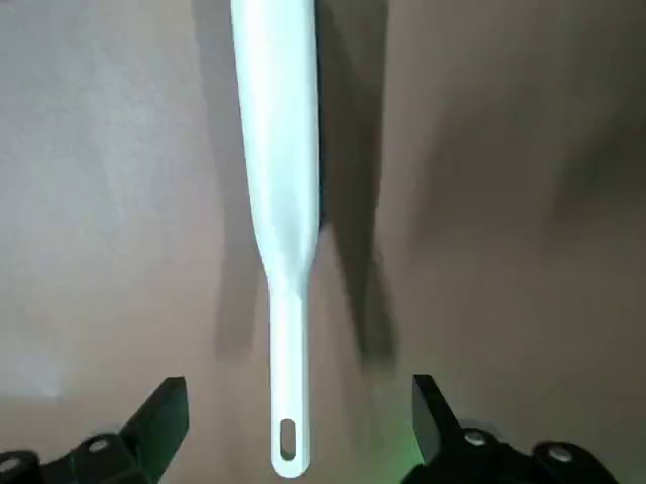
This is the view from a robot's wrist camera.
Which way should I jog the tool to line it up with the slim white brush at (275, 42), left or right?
left
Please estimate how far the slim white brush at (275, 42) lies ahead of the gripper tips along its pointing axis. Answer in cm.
approximately 4.3 cm
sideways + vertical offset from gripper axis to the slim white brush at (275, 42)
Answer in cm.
1.5 cm to the left, then 14.4 cm up
